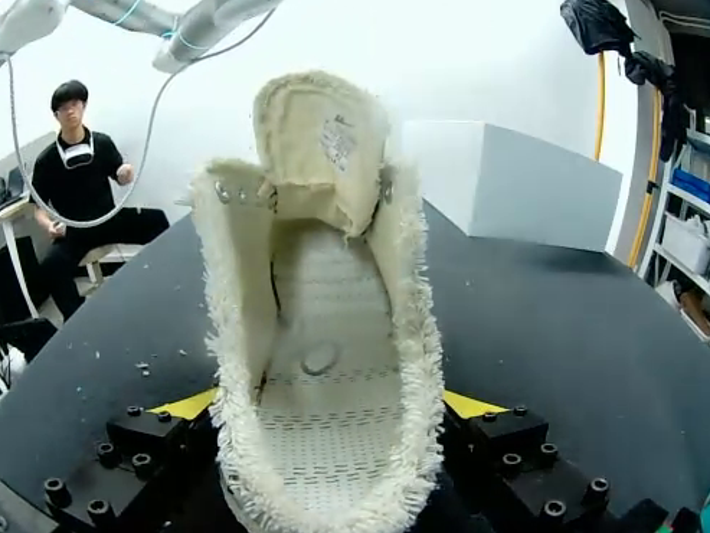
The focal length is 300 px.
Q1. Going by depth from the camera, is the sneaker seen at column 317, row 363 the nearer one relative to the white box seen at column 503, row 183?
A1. yes

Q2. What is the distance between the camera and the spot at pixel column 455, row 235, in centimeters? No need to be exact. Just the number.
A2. 36

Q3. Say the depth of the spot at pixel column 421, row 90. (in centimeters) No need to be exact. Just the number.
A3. 136

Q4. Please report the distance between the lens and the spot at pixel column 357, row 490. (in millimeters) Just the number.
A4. 83

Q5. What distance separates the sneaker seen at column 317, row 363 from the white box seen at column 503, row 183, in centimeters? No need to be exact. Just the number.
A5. 31

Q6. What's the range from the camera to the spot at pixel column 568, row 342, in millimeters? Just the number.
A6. 178

